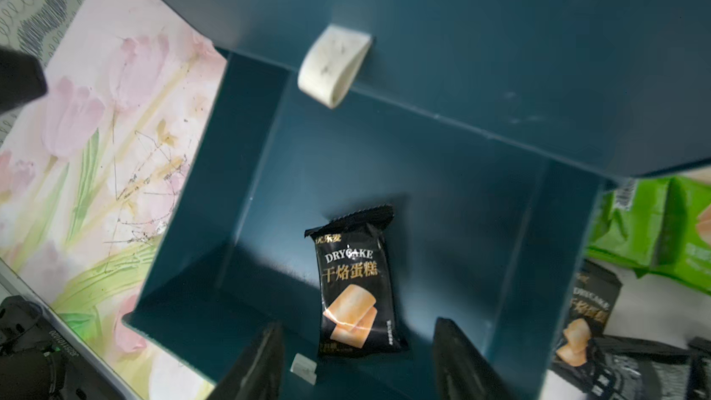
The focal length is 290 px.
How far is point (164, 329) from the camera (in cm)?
14.6
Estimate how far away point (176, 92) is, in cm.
34.2
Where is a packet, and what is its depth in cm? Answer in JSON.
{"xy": [357, 325], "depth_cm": 16.0}
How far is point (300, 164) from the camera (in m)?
0.195
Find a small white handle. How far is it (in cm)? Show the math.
Pixel: (335, 57)
Opposite edges: (314, 98), (349, 29)
Apparent span = sqrt((349 - 314)**2 + (98 - 29)**2) = 77 px
True span ~ 2.2 cm
Depth = focal length * true span / apparent span = 290 * 2.2 / 77 = 8.3 cm
